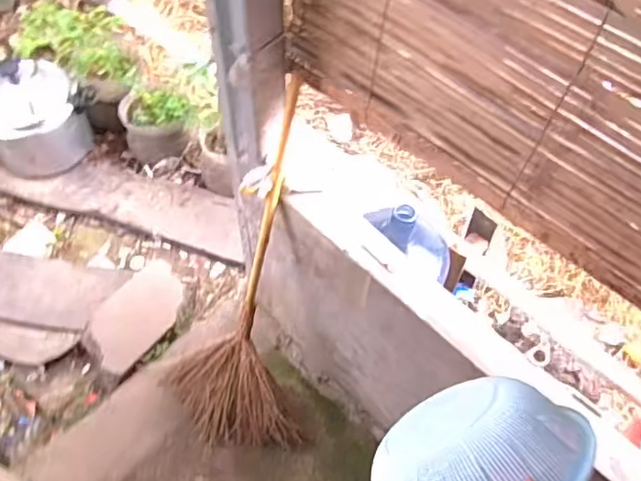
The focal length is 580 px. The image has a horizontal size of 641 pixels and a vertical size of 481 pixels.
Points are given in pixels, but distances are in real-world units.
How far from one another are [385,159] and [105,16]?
1126mm

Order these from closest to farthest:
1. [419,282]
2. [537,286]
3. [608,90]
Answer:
1. [608,90]
2. [419,282]
3. [537,286]

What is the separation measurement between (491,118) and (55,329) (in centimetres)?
147.7

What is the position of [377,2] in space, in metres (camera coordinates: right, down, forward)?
(0.078, -0.328, 0.799)

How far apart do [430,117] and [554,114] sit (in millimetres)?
205

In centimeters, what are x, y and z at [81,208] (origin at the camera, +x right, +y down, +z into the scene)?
(-82.6, -10.9, 200.1)

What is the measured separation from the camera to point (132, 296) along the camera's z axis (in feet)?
5.295

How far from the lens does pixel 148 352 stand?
1570 millimetres

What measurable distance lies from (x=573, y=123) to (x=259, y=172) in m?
0.584

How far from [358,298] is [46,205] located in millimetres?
1334

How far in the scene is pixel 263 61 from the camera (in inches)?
36.28

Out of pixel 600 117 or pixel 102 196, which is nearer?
pixel 600 117

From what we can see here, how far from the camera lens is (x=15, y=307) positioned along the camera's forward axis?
1756mm

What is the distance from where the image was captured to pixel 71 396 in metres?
1.573

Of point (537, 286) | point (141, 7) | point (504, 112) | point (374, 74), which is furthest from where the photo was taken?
point (141, 7)

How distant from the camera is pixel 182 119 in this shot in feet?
6.571

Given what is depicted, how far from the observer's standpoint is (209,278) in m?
1.789

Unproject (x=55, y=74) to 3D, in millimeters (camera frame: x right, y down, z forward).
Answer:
(-903, -564, 1974)

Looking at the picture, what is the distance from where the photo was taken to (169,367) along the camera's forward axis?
4.896ft

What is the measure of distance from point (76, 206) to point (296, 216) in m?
1.192

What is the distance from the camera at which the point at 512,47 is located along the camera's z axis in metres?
0.685

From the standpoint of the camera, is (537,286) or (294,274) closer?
(294,274)

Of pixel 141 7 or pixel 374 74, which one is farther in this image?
pixel 141 7
